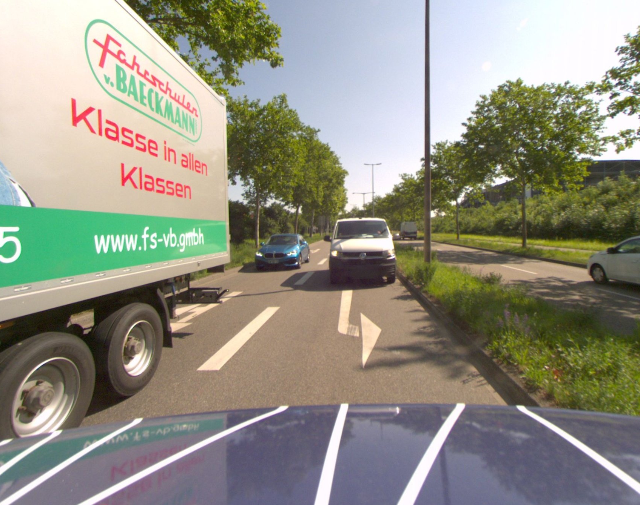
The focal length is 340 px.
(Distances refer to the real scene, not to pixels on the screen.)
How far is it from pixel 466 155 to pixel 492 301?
60.0 feet

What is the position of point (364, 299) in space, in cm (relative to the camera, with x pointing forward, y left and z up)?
(818, -108, -111)

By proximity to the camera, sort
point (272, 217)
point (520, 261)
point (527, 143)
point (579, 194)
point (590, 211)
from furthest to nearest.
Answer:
point (272, 217)
point (579, 194)
point (590, 211)
point (527, 143)
point (520, 261)

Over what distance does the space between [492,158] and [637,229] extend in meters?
14.7

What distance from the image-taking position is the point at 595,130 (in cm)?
1849

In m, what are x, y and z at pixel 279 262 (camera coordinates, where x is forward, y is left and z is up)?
(13.53, 1.53, -0.36)

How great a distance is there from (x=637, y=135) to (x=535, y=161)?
672 cm

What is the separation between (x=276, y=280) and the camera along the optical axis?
12079mm

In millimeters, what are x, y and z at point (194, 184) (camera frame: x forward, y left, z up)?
(4557, 1618, 893)

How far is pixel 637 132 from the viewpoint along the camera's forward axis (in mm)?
11524

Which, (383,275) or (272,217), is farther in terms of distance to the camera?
(272,217)

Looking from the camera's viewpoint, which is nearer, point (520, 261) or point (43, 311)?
point (43, 311)

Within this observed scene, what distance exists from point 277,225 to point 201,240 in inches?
2181

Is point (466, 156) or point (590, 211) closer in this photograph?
point (466, 156)

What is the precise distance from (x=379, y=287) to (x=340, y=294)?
1.49 m

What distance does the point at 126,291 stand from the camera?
328 centimetres

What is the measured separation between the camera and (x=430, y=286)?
762 centimetres

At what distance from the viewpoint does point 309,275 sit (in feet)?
42.4

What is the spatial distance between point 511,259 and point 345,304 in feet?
47.8

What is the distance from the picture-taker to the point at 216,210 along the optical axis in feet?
17.4

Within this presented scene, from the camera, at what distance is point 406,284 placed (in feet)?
30.2

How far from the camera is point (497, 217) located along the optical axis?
51.9 m

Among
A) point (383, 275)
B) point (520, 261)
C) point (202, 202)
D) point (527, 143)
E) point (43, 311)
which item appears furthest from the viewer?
point (527, 143)
